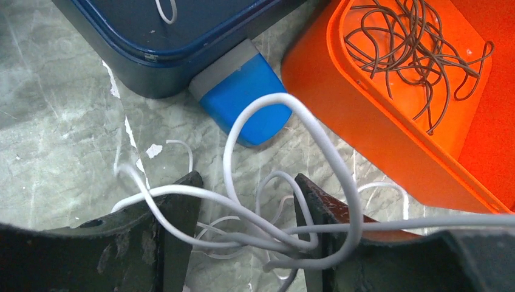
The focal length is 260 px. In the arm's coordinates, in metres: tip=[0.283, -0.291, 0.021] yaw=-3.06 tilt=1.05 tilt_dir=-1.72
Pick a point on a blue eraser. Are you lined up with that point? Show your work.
Blue eraser: at (238, 79)
Where the gripper would land, going straight down: (238, 178)
Gap right in the image ≈ -0.009 m
Gap up in the image ≈ 0.053 m
Image right, in the arm's axes = (cos(yaw), sin(yaw)) = (cos(-3.06), sin(-3.06)) = (-0.997, -0.082)
Image up, in the arm's axes = (-sin(yaw), cos(yaw)) = (0.082, -0.997)
Move = gap right * image right + gap up * image up = -0.009 * (-0.997, -0.082) + 0.053 * (0.082, -0.997) = (0.013, -0.052) m
New position = tip + move = (0.283, -0.291) + (0.013, -0.052) = (0.296, -0.343) m
Distance to move = sqrt(0.013^2 + (-0.052)^2) = 0.054 m
Lined up (within 0.02 m)? 0.054 >= 0.02, so no
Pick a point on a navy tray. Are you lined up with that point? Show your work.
Navy tray: at (156, 54)
Where the gripper would land, going straight down: (238, 178)
Gap right in the image ≈ -0.052 m
Gap up in the image ≈ 0.043 m
Image right, in the arm's axes = (cos(yaw), sin(yaw)) = (cos(-3.06), sin(-3.06)) = (-0.997, -0.082)
Image up, in the arm's axes = (-sin(yaw), cos(yaw)) = (0.082, -0.997)
Move = gap right * image right + gap up * image up = -0.052 * (-0.997, -0.082) + 0.043 * (0.082, -0.997) = (0.055, -0.039) m
New position = tip + move = (0.283, -0.291) + (0.055, -0.039) = (0.338, -0.330) m
Distance to move = sqrt(0.055^2 + (-0.039)^2) = 0.067 m
Lined up (within 0.02 m)? 0.067 >= 0.02, so no
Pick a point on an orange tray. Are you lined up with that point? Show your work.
Orange tray: at (451, 166)
Where the gripper would land, going straight down: (238, 178)
Gap right in the image ≈ 0.113 m
Gap up in the image ≈ 0.008 m
Image right, in the arm's axes = (cos(yaw), sin(yaw)) = (cos(-3.06), sin(-3.06)) = (-0.997, -0.082)
Image up, in the arm's axes = (-sin(yaw), cos(yaw)) = (0.082, -0.997)
Move = gap right * image right + gap up * image up = 0.113 * (-0.997, -0.082) + 0.008 * (0.082, -0.997) = (-0.112, -0.017) m
New position = tip + move = (0.283, -0.291) + (-0.112, -0.017) = (0.171, -0.308) m
Distance to move = sqrt((-0.112)^2 + (-0.017)^2) = 0.113 m
Lined up (within 0.02 m)? 0.113 >= 0.02, so no
